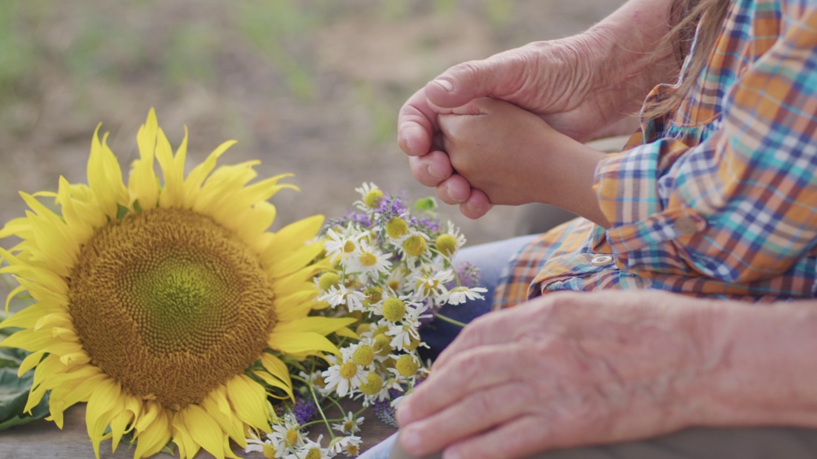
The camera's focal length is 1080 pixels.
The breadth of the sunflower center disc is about 0.13 m.
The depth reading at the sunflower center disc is 0.67 m.
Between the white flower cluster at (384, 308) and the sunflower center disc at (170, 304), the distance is 0.13 m.
